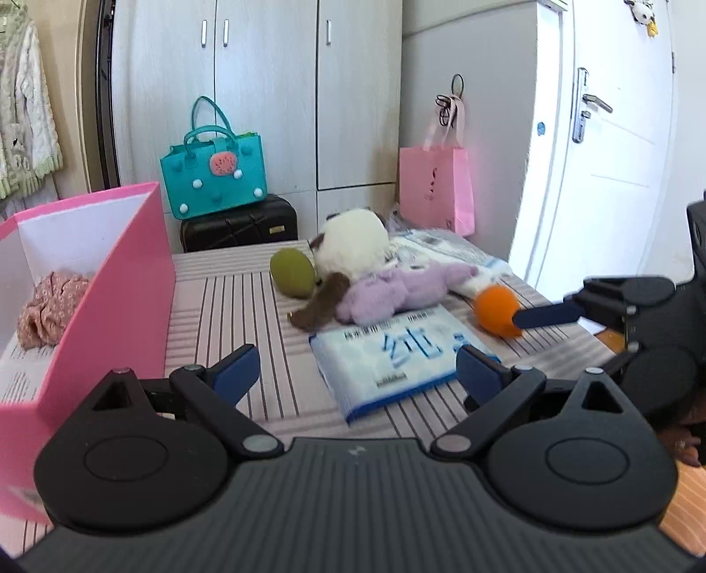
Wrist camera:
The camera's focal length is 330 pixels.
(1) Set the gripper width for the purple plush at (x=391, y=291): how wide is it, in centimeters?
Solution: I'd put it at 3.7 cm.
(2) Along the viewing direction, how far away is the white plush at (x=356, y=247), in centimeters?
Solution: Somewhere near 29.4 cm.
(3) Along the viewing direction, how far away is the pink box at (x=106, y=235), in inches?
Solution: I'd estimate 10.8 in.
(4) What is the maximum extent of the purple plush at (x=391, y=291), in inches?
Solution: I'd put the purple plush at (x=391, y=291) at 4.9 in.
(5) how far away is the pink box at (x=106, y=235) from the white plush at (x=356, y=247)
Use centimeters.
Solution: My estimate is 26.7 cm.
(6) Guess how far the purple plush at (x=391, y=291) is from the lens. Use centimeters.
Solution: About 26.5 cm.
